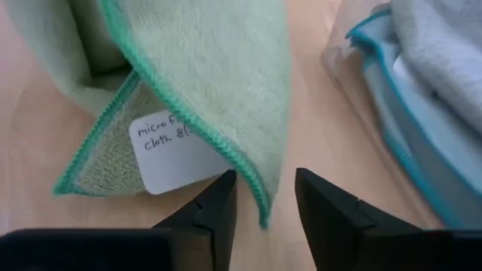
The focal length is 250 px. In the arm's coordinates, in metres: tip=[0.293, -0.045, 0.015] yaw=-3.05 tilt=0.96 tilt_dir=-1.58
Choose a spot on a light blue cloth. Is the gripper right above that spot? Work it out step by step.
Light blue cloth: at (432, 141)
Going straight down, the gripper lands at: (252, 200)
Gap right in the image: about 0.108 m
Gap up in the image: about 0.034 m
Image right, in the arm's axes = (cos(yaw), sin(yaw)) = (cos(-3.05), sin(-3.05)) = (-0.996, -0.091)
Image up, in the arm's axes = (-sin(yaw), cos(yaw)) = (0.091, -0.996)
Move = gap right * image right + gap up * image up = 0.108 * (-0.996, -0.091) + 0.034 * (0.091, -0.996) = (-0.104, -0.044) m
Goal = tip + move = (0.293, -0.045) + (-0.104, -0.044) = (0.189, -0.089) m
Distance to move = sqrt((-0.104)^2 + (-0.044)^2) = 0.113 m
Lined up (within 0.02 m)? 0.113 >= 0.02, so no
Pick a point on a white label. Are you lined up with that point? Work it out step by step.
White label: at (163, 140)
Going straight down, the gripper lands at: (252, 200)
Gap right in the image: about -0.048 m
Gap up in the image: about 0.017 m
Image right, in the arm's axes = (cos(yaw), sin(yaw)) = (cos(-3.05), sin(-3.05)) = (-0.996, -0.091)
Image up, in the arm's axes = (-sin(yaw), cos(yaw)) = (0.091, -0.996)
Move = gap right * image right + gap up * image up = -0.048 * (-0.996, -0.091) + 0.017 * (0.091, -0.996) = (0.049, -0.013) m
Goal = tip + move = (0.293, -0.045) + (0.049, -0.013) = (0.342, -0.058) m
Distance to move = sqrt(0.049^2 + (-0.013)^2) = 0.051 m
Lined up (within 0.02 m)? 0.051 >= 0.02, so no
